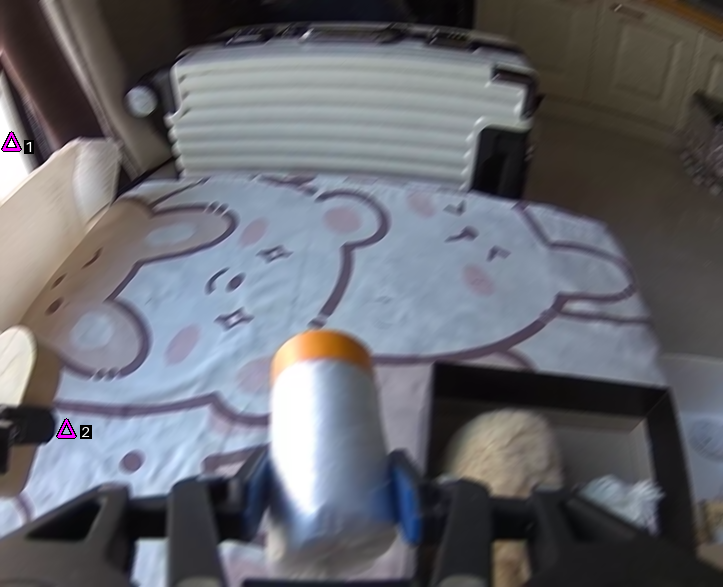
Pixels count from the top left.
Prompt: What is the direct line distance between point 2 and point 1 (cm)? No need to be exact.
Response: 50 centimeters

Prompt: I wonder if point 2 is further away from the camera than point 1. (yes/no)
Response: no

